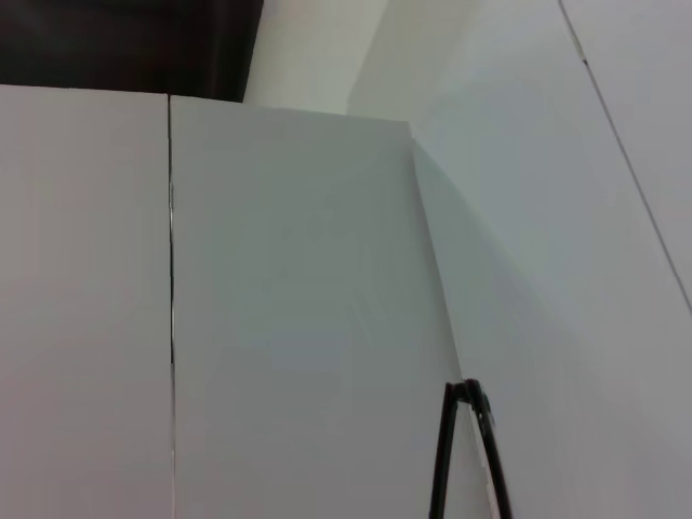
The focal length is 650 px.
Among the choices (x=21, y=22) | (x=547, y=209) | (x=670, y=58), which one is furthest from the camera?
(x=21, y=22)

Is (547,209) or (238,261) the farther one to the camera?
(238,261)

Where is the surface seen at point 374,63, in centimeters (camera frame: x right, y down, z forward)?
(4.2, -39.3, 130.2)

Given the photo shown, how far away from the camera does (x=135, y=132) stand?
39.35 inches

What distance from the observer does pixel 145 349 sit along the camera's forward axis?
0.84 meters

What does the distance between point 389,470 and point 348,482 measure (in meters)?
0.06

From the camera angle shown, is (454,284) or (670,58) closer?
(670,58)

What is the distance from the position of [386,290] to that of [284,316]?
166mm

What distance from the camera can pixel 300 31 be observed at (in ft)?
6.30

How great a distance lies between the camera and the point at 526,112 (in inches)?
31.93

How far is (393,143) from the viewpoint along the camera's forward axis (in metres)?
1.15

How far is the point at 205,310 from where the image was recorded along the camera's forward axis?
2.928ft

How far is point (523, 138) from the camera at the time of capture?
2.670 feet

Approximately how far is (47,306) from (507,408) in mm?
595

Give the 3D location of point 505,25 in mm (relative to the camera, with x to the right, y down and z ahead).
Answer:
(196, -304, 852)

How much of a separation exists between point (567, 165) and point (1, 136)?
76.3 cm

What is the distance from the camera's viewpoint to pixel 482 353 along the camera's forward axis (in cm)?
89.6

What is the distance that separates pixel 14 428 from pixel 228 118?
1.825 ft

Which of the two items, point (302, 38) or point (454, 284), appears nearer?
point (454, 284)

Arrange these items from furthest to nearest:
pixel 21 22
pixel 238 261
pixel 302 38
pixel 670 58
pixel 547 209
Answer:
pixel 21 22
pixel 302 38
pixel 238 261
pixel 547 209
pixel 670 58

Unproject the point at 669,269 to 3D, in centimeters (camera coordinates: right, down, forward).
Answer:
(28.1, 0.8, 58.6)

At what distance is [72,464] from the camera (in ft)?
2.47

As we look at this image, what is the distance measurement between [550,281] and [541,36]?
0.29 meters
